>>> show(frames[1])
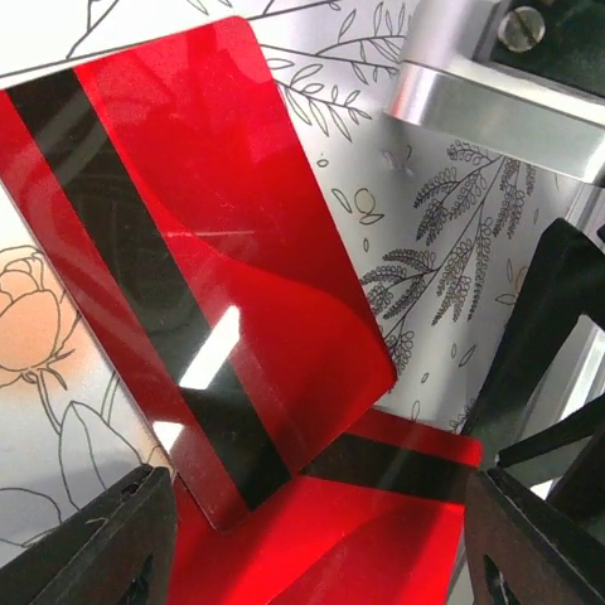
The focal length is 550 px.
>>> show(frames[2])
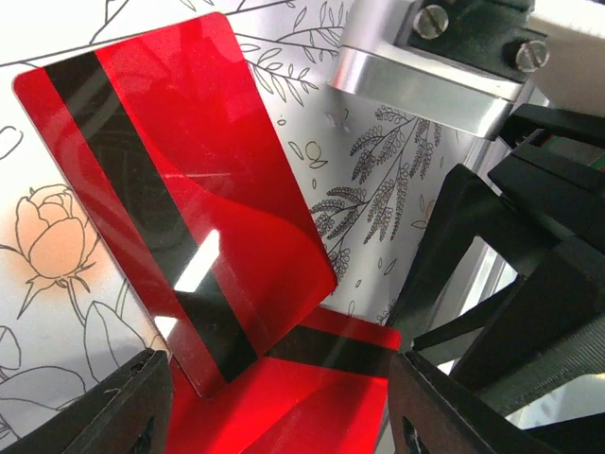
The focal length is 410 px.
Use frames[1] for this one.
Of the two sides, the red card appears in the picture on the left.
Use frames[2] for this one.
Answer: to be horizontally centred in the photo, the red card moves right.
